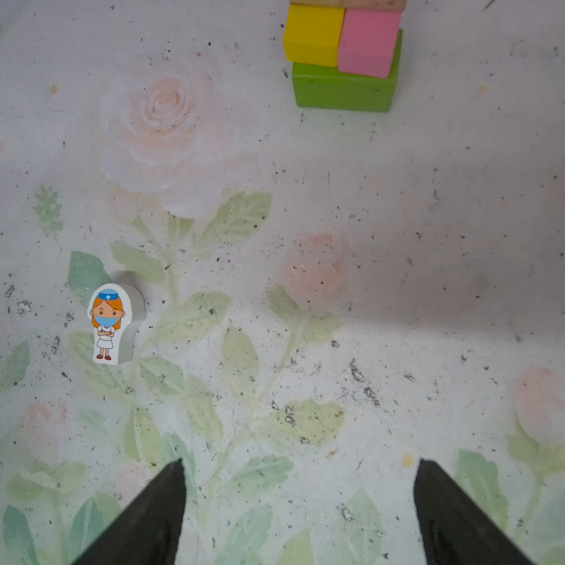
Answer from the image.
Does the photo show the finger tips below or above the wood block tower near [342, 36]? In the photo, the finger tips are below the wood block tower near [342, 36].
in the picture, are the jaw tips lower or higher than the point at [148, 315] In the picture, the jaw tips appear lower than the point at [148, 315].
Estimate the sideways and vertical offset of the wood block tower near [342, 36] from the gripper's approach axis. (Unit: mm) Move the gripper 24 mm right and 127 mm up.
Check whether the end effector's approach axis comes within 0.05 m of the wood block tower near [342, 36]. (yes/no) no
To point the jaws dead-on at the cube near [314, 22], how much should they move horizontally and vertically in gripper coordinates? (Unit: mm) The in-plane displacement from the gripper axis to the cube near [314, 22] amounts to 10 mm right and 134 mm up.
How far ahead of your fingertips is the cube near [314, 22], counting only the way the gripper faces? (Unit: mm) Something like 148 mm.
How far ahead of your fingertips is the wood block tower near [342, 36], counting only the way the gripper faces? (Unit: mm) 143 mm along the approach axis.
